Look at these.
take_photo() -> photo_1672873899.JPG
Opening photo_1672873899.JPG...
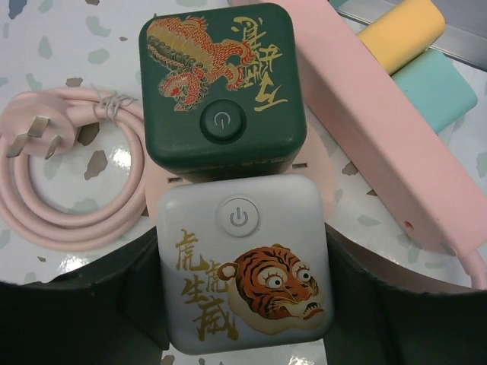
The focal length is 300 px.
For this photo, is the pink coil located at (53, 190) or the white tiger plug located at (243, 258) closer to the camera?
The white tiger plug is closer to the camera.

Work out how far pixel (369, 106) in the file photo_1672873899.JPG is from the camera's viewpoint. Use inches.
It's 5.6 inches away.

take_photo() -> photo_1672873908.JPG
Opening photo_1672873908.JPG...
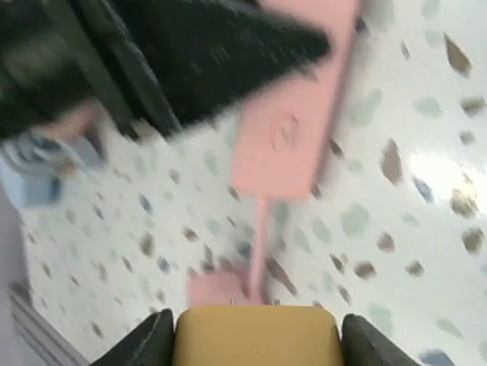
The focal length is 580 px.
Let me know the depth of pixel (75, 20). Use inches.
Close to 9.3 inches.

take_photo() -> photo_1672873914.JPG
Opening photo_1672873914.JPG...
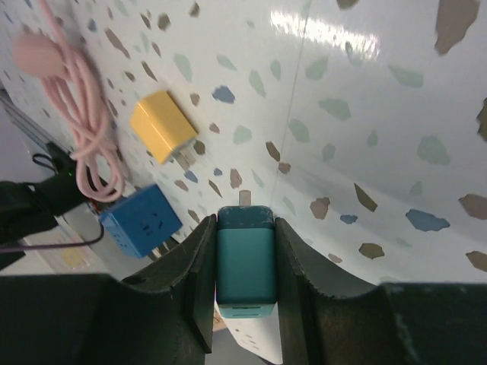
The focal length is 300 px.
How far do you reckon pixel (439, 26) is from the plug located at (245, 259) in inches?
4.4 inches

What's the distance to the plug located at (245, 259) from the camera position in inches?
It's 4.9 inches away.

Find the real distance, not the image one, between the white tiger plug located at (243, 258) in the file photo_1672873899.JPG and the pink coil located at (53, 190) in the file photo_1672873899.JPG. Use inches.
The distance is about 6.2 inches.

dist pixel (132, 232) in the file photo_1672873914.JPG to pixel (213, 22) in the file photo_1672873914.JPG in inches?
Just about 8.8 inches.

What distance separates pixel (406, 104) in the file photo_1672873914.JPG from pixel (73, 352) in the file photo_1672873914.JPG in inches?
Somewhere around 5.4 inches.

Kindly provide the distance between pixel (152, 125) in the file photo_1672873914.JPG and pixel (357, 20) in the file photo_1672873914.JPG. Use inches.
I get 5.9 inches.

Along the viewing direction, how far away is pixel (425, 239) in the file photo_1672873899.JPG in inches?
The camera is 6.3 inches from pixel (425, 239) in the file photo_1672873899.JPG.

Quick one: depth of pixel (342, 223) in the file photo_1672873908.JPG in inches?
Around 12.6 inches.

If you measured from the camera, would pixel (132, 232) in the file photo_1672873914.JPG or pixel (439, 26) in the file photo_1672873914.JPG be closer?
Pixel (439, 26) in the file photo_1672873914.JPG is closer.

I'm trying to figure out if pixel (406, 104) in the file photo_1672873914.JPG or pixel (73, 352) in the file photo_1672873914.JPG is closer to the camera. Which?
Pixel (73, 352) in the file photo_1672873914.JPG is closest.

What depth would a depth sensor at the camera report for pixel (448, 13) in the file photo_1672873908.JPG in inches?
It's roughly 10.0 inches from the lens.

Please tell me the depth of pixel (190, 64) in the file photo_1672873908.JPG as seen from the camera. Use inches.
I'd estimate 10.3 inches.

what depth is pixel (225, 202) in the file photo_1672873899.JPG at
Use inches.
Looks like 3.8 inches.

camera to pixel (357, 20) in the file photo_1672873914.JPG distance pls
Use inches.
Looks like 4.7 inches.

